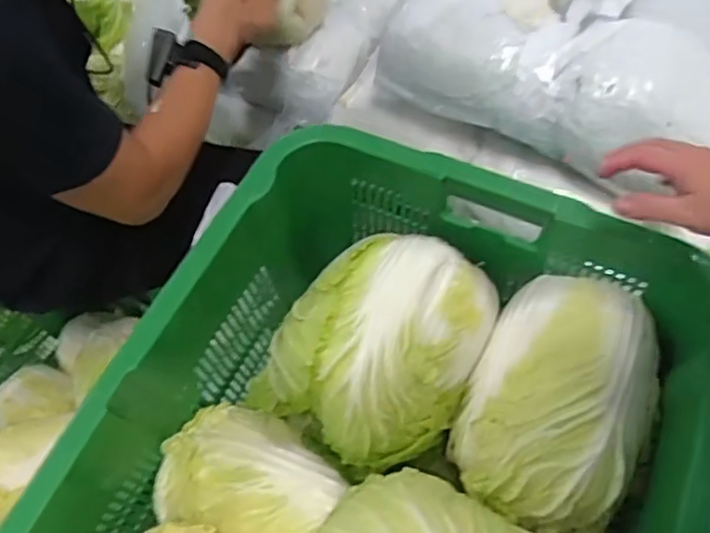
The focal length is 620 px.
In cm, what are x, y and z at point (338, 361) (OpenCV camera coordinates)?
(-1.6, 9.1, 59.3)

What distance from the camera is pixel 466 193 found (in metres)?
0.627

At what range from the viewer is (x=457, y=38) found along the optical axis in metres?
0.735

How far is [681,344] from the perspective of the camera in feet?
1.966

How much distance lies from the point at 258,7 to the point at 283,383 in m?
0.525

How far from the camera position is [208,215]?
2.898 feet

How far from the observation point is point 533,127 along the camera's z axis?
0.757 meters

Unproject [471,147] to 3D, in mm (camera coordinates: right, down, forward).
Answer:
(157, -160, 831)

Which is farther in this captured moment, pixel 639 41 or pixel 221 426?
pixel 639 41

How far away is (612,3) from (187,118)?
531 mm

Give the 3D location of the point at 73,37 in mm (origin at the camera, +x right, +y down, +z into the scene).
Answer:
(-493, -401, 1086)

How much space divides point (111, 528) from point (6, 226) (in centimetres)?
37.5

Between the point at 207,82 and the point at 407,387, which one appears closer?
the point at 407,387

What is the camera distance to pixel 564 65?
0.719 meters

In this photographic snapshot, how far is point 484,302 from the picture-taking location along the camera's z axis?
2.105ft

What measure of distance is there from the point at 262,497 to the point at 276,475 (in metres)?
0.023

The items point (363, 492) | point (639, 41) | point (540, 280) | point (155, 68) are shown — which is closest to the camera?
point (363, 492)

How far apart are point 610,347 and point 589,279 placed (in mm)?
105

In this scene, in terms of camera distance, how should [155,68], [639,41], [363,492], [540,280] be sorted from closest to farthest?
1. [363,492]
2. [540,280]
3. [639,41]
4. [155,68]

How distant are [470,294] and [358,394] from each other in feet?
0.515

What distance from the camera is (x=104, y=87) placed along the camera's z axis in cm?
129.0

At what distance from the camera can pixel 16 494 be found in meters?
0.923
